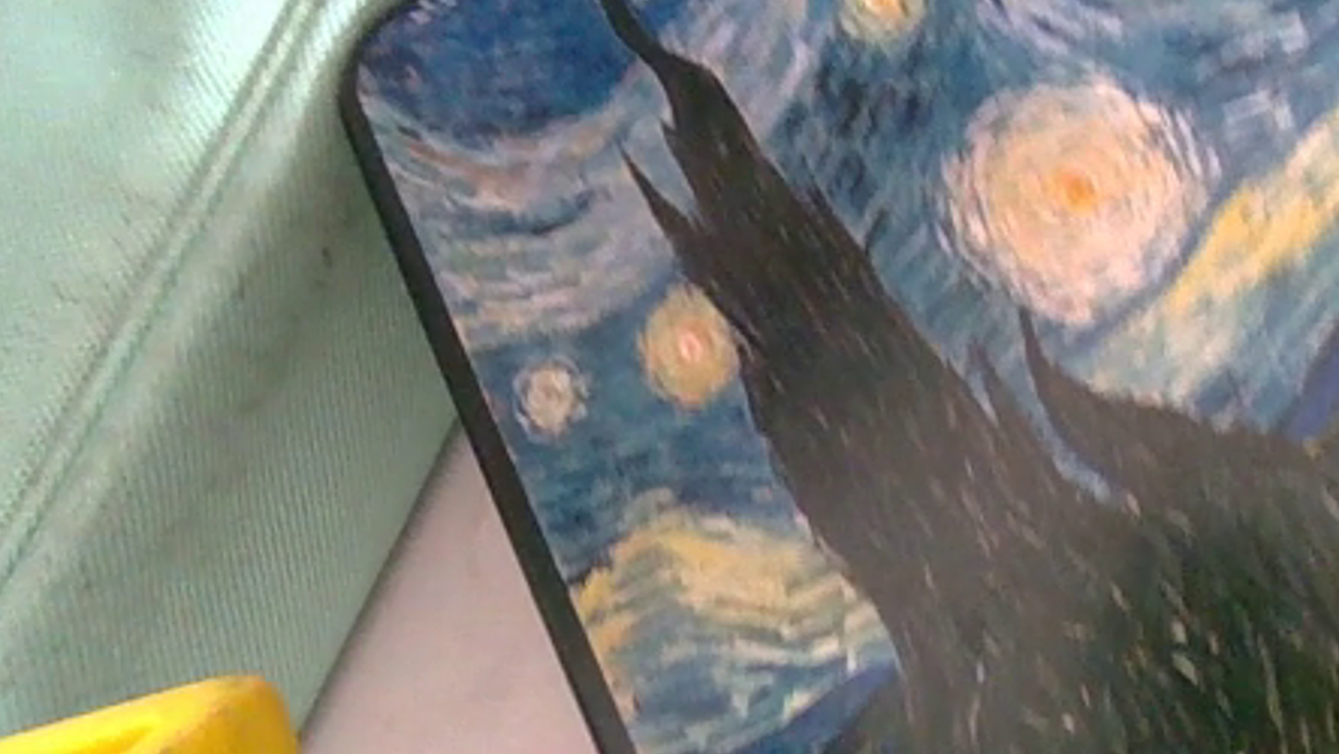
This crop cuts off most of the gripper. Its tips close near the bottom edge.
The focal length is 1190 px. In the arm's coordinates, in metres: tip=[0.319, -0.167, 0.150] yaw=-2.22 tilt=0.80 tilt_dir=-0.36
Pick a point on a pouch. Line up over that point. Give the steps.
Pouch: at (73, 116)
Spot straight below the gripper: (935, 716)
Error right in the picture ~ -0.146 m
Error up in the picture ~ 0.096 m
Picture right, in the arm's axes = (cos(yaw), sin(yaw)) = (cos(-2.22), sin(-2.22)) = (-0.605, -0.797)
Picture up, in the arm's axes = (-sin(yaw), cos(yaw)) = (0.797, -0.605)
Move = error right * picture right + error up * picture up = -0.146 * (-0.605, -0.797) + 0.096 * (0.797, -0.605) = (0.165, 0.058) m
Target = tip + move = (0.319, -0.167) + (0.165, 0.058) = (0.484, -0.109) m
Distance to move = sqrt(0.165**2 + 0.058**2) = 0.175 m
Lined up to begin with (within 0.02 m)? 0.175 >= 0.02, so no
